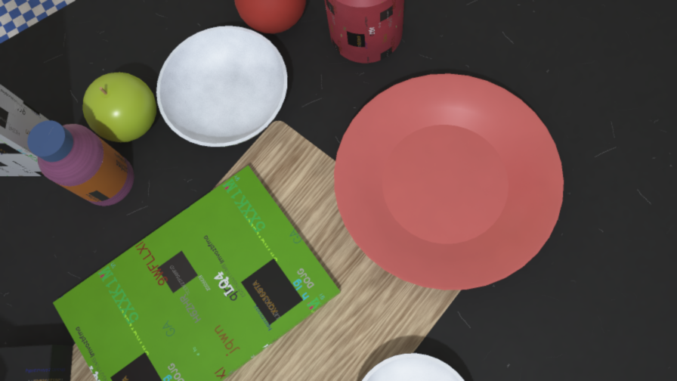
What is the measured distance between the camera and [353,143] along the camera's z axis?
531 millimetres

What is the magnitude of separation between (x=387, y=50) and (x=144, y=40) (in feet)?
0.812

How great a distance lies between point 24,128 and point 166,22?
186mm

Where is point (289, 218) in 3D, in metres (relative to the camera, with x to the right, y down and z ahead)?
(-0.044, 0.025, 0.535)

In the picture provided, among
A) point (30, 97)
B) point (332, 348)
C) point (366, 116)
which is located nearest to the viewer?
point (332, 348)

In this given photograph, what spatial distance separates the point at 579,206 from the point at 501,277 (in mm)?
103

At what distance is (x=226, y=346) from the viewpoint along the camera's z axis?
49.7cm

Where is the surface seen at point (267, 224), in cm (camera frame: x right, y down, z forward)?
(-6.3, 3.1, 52.5)

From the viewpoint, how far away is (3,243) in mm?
549

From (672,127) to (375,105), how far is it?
26.8 cm

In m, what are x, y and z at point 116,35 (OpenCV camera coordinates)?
(-0.227, -0.158, 0.604)

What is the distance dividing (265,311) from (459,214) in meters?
0.188

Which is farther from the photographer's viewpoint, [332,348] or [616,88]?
[616,88]

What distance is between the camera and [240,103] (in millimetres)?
567

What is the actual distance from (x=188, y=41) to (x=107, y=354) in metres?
0.291

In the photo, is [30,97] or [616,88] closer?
[616,88]

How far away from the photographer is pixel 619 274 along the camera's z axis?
50.0 cm

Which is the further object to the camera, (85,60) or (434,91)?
(85,60)

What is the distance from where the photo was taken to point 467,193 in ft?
1.723

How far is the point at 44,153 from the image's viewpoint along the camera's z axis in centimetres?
45.5

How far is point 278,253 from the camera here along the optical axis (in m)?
0.517

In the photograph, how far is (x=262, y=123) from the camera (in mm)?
546

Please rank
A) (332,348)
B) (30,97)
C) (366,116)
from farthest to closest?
(30,97), (366,116), (332,348)
